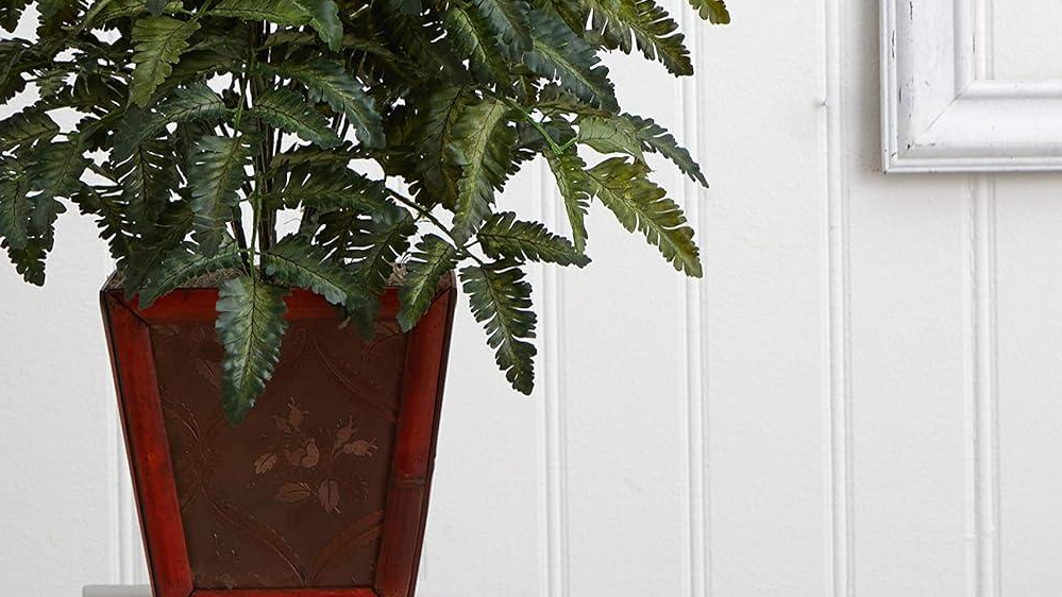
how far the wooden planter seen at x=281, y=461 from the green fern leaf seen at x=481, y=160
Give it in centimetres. 25.2
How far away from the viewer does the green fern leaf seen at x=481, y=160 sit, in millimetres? 1654
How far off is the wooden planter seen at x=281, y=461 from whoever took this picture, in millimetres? 1738
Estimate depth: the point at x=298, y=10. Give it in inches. 65.1
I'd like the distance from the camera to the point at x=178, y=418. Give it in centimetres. 174.5
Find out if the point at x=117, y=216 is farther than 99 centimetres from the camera Yes.
